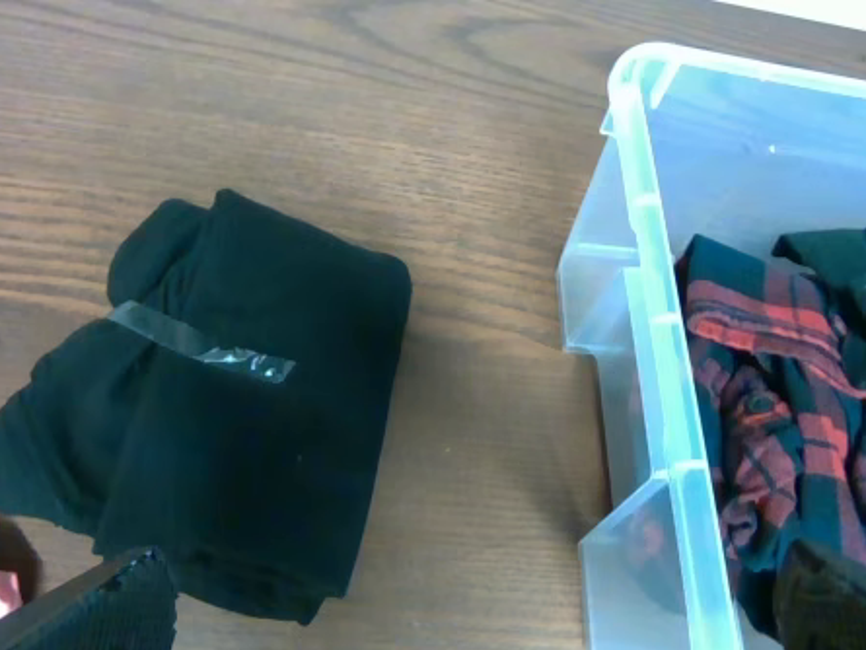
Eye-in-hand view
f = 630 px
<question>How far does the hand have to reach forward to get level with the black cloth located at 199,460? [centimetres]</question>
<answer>Depth-wise, along the approach, the black cloth located at 199,460 lies in front of the fingers by 12.9cm.</answer>
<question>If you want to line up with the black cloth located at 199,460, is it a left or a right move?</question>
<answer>Measured against the claw, the black cloth located at 199,460 lies left.</answer>
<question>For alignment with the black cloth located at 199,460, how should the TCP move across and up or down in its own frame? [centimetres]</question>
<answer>The alignment correction needed for the black cloth located at 199,460 in the tool frame is 10.1cm to the left and 7.3cm down.</answer>
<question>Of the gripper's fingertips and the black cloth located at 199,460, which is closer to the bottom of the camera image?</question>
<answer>The gripper's fingertips are closer to the bottom edge than the black cloth located at 199,460.</answer>
